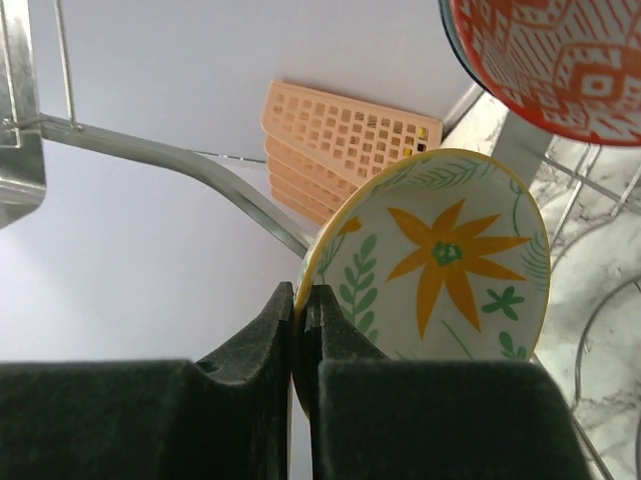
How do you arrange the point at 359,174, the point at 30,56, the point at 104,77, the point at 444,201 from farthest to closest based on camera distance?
the point at 104,77, the point at 359,174, the point at 30,56, the point at 444,201

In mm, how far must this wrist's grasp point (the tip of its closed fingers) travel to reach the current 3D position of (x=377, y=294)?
37

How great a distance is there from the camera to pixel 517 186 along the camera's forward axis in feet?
0.541

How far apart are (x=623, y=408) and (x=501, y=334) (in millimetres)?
75

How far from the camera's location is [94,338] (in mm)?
840

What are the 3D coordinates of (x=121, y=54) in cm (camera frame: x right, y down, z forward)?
(-31.4, -29.3, 60.9)

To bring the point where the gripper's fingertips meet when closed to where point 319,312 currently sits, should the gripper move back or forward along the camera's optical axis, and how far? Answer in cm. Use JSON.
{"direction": "back", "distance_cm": 3.9}

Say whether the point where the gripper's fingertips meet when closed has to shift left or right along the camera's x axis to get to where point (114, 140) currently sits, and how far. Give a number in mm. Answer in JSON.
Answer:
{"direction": "left", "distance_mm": 124}

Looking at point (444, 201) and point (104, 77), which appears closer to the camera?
point (444, 201)

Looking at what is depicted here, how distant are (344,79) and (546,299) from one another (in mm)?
485

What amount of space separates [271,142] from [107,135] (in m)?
0.436

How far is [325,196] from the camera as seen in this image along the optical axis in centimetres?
72.9

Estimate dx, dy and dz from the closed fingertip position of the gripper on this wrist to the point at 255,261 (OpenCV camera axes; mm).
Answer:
(-144, 26, 748)

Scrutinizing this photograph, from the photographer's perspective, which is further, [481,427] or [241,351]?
[241,351]

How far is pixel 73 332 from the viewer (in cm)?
84.0

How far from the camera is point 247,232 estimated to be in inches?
35.80

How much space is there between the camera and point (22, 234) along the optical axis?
0.872 m

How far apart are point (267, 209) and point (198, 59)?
445mm

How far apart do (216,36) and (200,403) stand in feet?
1.961

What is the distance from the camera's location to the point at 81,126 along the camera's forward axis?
0.242 m

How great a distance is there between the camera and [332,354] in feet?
0.266

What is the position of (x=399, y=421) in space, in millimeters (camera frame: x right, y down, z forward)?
(6, 15, 32)

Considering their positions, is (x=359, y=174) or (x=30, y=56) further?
(x=359, y=174)

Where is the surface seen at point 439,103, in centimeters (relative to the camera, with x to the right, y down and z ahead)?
(17.4, -20.7, 58.6)

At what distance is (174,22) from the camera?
52.3 cm

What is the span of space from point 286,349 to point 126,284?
35.18 inches

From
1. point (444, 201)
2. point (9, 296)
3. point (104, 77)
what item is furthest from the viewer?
point (9, 296)
